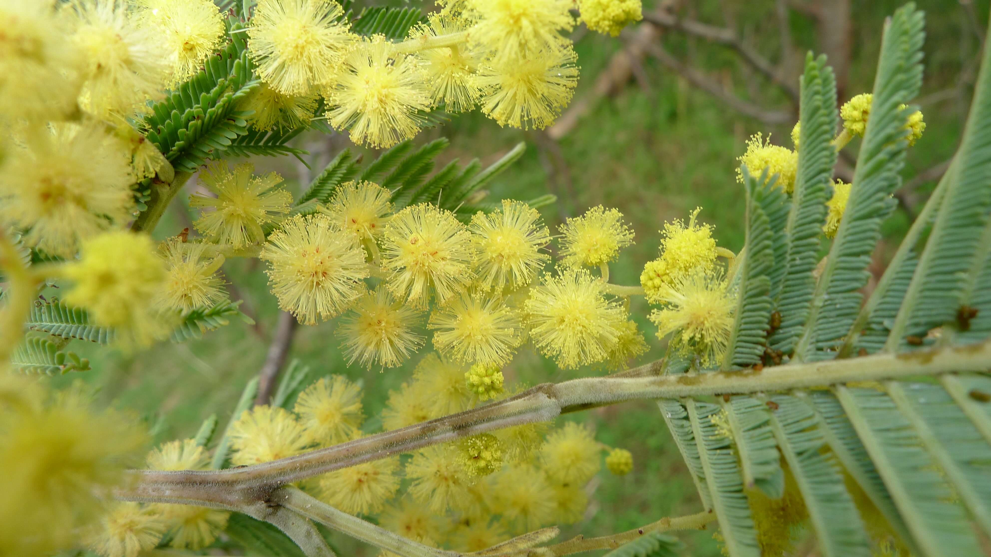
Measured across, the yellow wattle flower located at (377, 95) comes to 1.0 cm.
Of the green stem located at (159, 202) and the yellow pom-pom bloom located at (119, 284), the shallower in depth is the yellow pom-pom bloom.
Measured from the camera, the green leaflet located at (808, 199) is 5.6 cm away.
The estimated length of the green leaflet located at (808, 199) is 2.3 cm.
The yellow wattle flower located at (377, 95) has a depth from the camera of 6.7 cm.
